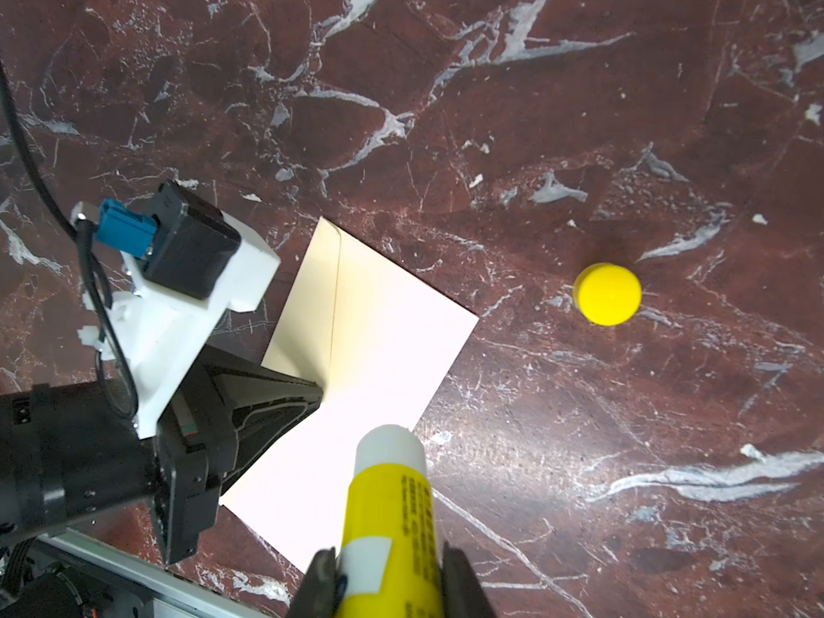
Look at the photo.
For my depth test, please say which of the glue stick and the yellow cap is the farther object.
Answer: The yellow cap.
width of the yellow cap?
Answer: 2.7 centimetres.
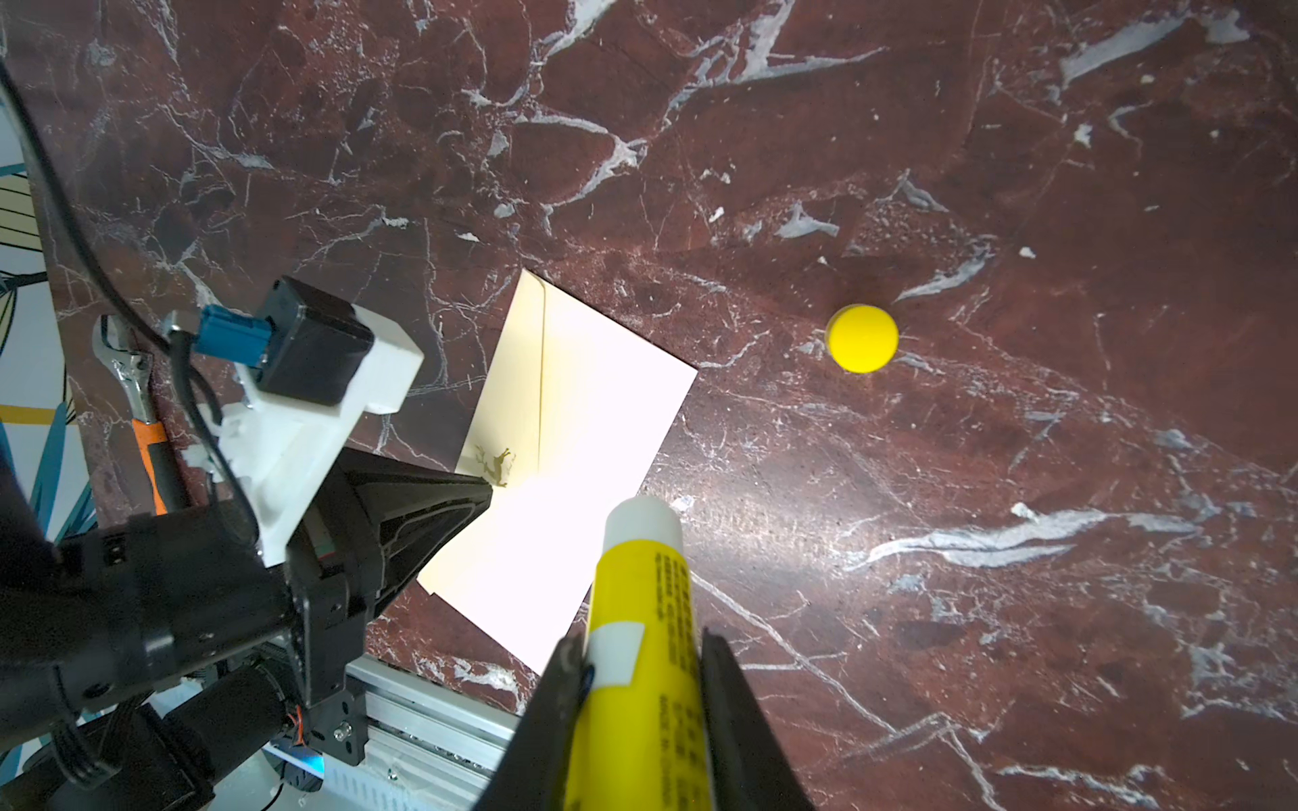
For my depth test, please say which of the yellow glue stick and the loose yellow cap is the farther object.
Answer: The loose yellow cap.
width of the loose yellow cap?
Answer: 2.8 centimetres.
